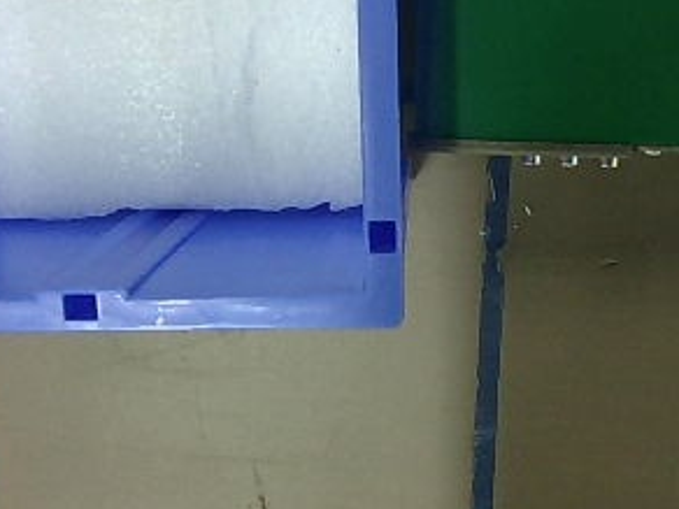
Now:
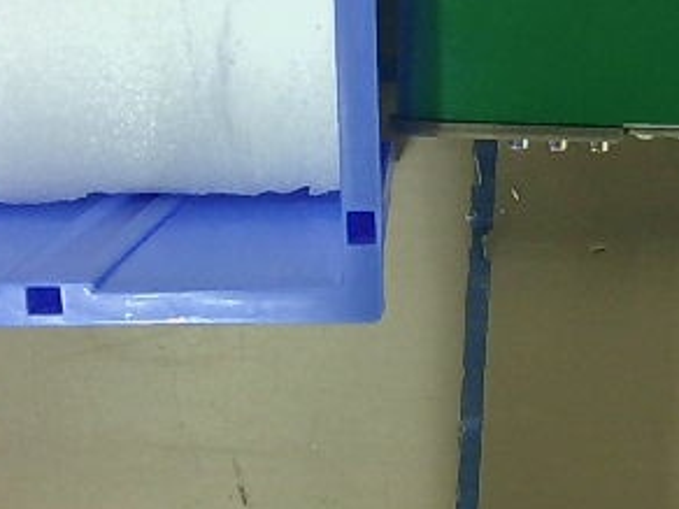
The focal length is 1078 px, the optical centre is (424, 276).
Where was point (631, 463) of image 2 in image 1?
[641, 472]
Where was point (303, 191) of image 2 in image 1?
[323, 207]
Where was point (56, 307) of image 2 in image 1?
[92, 314]
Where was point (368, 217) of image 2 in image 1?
[390, 226]
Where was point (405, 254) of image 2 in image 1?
[421, 268]
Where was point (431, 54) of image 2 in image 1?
[447, 74]
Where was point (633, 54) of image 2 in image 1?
[641, 73]
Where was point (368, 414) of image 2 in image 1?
[385, 425]
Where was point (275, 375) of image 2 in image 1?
[295, 386]
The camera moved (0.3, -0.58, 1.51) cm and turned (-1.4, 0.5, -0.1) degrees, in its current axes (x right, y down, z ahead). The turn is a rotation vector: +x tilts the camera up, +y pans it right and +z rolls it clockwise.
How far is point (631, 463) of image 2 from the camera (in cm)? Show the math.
In image 1: (641, 472)
Lens distortion: small
Without the rotation = (641, 472) rotated by (1.4, -0.5, 0.1) degrees = (630, 445)
Disparity in y = 445 - 463 = -18 px
Pixels from centre = 445 - 276 = 169 px
Depth = (focal length · move down - pixels from centre · move ahead) / disparity = (1078 · (-0.58) - 169 · 1.51) / (-18) = (-625.24 - 255.19) / (-18) = -880.43 / (-18) = 48.9 cm
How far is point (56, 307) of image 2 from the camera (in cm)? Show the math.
In image 1: (92, 314)
Lens distortion: small
Without the rotation = (92, 314) rotated by (1.4, -0.5, 0.1) degrees = (82, 287)
Disparity in x = 82 - 56 = 26 px
Pixels from centre = 82 - 424 = -342 px
Depth = (focal length · move right - pixels from centre · move ahead) / disparity = (1078 · 0.3 - (-342) · 1.51) / 26 = (323.4 - (-516.42)) / 26 = 839.82 / 26 = 32.3 cm
